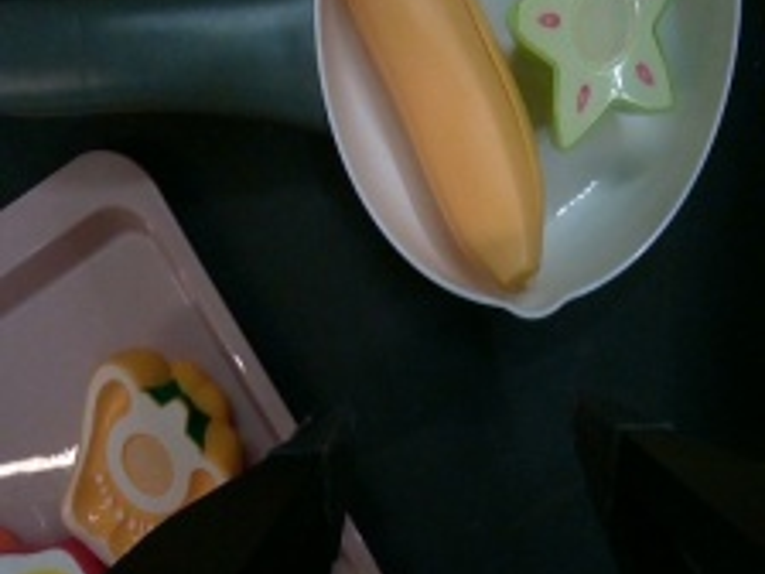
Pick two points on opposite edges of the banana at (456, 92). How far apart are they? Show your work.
Real size ≈ 3.0 cm
Opposite edges: (401, 118), (506, 70)
Size in the image = sqrt((506 - 401)^2 + (118 - 70)^2) = 115 px
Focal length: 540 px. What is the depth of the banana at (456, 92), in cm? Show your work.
Distance = focal length * real size / size in the image = 540 * 3.0 / 115 = 14.1 cm
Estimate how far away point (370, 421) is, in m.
0.189
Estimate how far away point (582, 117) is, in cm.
14.8
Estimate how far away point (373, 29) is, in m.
0.140
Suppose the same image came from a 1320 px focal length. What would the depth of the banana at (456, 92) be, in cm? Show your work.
Distance = focal length * real size / size in the image = 1320 * 3.0 / 115 = 34.4 cm
